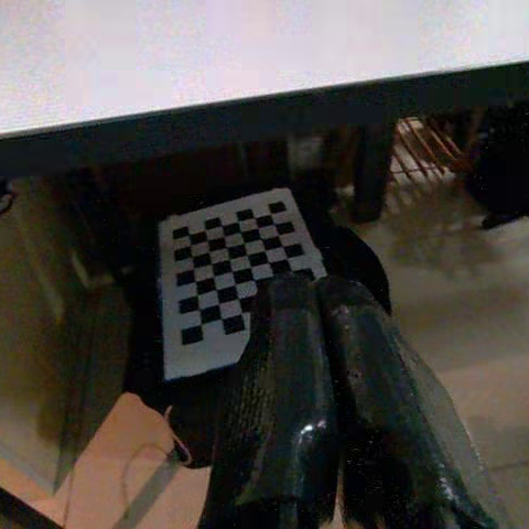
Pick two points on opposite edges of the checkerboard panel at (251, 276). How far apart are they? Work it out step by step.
Actual span ≈ 28.3 cm
Opposite edges: (159, 302), (322, 257)
Span in pixels = sqrt((322 - 159)^2 + (302 - 257)^2) = 169 px
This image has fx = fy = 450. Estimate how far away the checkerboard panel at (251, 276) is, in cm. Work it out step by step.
Distance = focal length * actual span / span in pixels = 450 * 28.3 / 169 = 75.4 cm
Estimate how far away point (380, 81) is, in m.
0.16
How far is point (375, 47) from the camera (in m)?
0.17
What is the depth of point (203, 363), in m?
0.65
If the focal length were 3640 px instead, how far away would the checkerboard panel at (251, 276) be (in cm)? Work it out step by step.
Distance = focal length * actual span / span in pixels = 3640 * 28.3 / 169 = 609.5 cm
